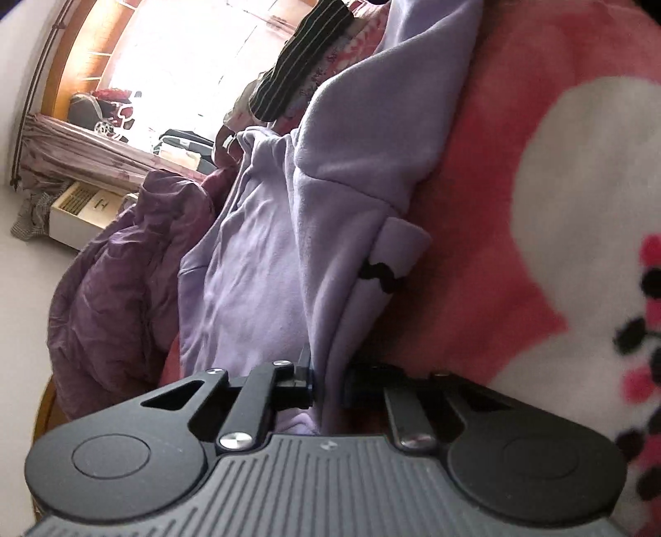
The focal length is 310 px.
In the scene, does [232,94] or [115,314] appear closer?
[115,314]

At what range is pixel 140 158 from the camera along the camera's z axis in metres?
1.88

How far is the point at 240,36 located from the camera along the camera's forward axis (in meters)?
2.45

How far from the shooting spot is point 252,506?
0.04 metres

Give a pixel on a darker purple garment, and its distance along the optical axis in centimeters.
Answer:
(116, 289), 68.9 centimeters

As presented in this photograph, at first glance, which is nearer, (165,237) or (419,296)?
(419,296)

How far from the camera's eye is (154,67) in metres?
2.36

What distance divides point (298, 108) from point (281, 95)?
30 mm

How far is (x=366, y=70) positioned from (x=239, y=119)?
2.397 feet

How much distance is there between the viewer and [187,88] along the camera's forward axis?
2642 mm

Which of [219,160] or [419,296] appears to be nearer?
[419,296]

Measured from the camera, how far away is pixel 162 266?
2.346 feet

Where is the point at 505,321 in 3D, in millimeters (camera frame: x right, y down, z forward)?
(58, 14, 87)

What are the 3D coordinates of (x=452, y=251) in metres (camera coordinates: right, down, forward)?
(0.049, -0.011, 0.113)

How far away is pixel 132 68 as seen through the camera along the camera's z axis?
226.2 cm

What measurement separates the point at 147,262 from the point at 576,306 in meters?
0.86

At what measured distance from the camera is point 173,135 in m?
2.51

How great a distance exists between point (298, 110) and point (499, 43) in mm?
310
